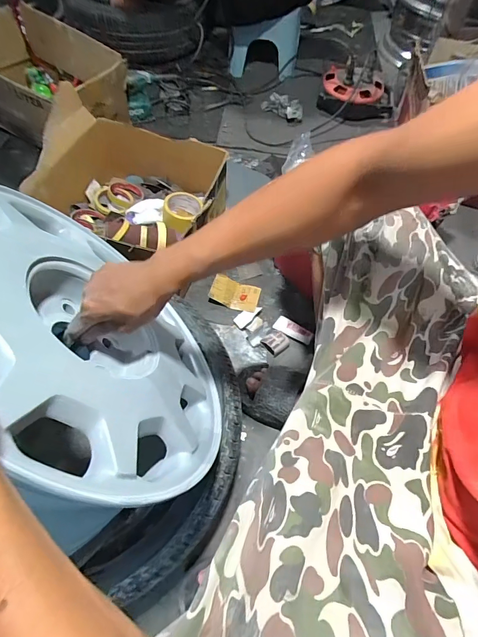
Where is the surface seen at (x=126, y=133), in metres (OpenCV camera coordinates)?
(-0.274, -0.450, 0.890)

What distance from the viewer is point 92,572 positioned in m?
0.44

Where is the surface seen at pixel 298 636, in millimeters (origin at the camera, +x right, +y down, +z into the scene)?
(37, 198, 228)

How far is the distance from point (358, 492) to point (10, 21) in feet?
4.88

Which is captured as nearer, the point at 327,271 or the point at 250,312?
the point at 327,271

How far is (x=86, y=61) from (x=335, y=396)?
1.19m

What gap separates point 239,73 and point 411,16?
0.71 metres

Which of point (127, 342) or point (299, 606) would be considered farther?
point (127, 342)

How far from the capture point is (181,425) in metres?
0.43

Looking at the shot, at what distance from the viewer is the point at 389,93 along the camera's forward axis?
1285 mm

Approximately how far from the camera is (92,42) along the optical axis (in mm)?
991

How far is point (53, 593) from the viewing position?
0.16 metres

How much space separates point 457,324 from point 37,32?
1.30 metres

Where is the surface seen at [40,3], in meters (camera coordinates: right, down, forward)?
(-0.727, -1.151, 1.338)

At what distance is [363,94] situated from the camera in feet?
3.97

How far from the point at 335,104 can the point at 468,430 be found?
121.8 cm

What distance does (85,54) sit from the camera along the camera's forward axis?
3.389 feet

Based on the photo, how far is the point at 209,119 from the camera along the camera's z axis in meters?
1.24

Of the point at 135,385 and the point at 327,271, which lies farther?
the point at 327,271

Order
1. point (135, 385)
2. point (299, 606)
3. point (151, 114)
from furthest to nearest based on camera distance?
point (151, 114), point (135, 385), point (299, 606)

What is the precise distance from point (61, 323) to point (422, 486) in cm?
42.8

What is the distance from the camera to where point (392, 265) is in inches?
17.69

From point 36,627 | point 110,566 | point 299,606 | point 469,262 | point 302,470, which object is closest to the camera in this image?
point 36,627
